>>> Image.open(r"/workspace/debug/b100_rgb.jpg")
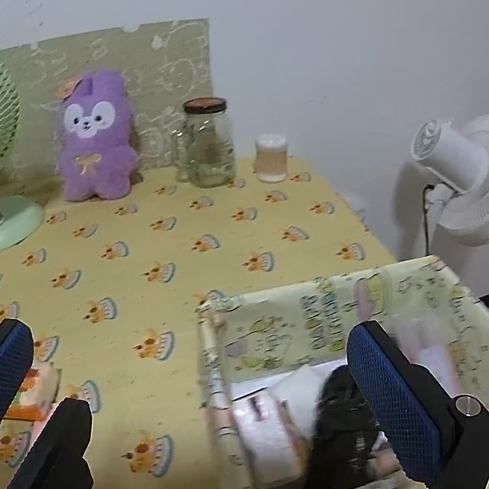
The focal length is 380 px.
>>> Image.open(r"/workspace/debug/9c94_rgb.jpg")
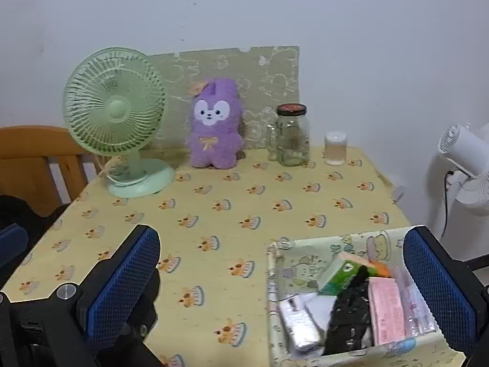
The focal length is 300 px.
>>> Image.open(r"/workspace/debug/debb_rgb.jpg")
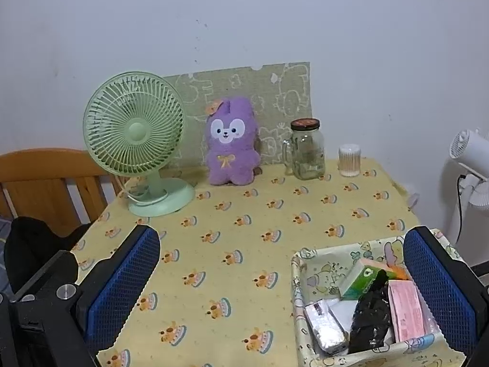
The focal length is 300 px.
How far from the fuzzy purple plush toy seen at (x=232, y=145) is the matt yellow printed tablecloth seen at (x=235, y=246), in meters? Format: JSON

{"result_m": 0.282}

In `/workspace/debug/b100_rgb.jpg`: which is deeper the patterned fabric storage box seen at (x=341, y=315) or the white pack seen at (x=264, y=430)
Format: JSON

{"result": "patterned fabric storage box"}

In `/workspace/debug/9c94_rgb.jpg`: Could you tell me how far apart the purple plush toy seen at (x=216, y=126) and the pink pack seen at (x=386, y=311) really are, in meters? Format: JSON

{"result_m": 0.557}

